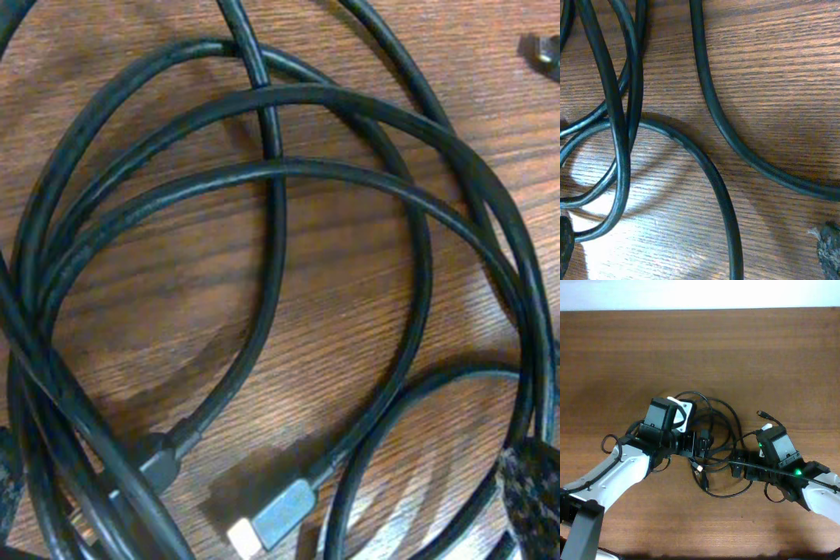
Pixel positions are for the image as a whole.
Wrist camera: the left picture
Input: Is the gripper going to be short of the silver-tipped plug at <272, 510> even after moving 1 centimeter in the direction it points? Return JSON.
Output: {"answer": true}
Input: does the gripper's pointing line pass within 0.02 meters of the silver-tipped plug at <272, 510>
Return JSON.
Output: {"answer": false}
